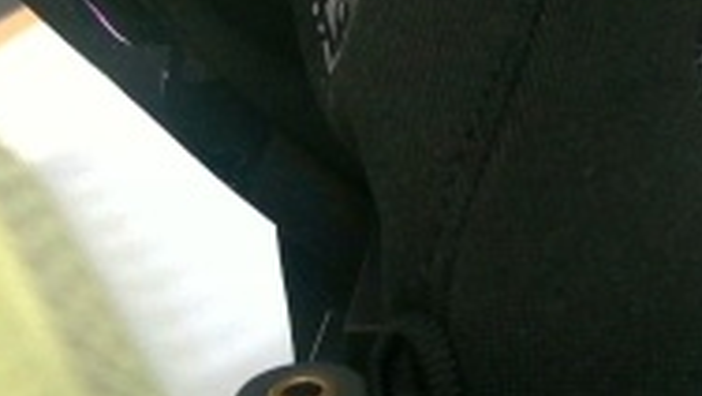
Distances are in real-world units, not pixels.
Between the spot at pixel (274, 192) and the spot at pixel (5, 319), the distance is 19.4 cm.
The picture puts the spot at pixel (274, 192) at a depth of 13.5 cm.
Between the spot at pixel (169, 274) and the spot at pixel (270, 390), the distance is 21.4 cm.
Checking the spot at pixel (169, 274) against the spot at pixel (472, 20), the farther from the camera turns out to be the spot at pixel (169, 274).
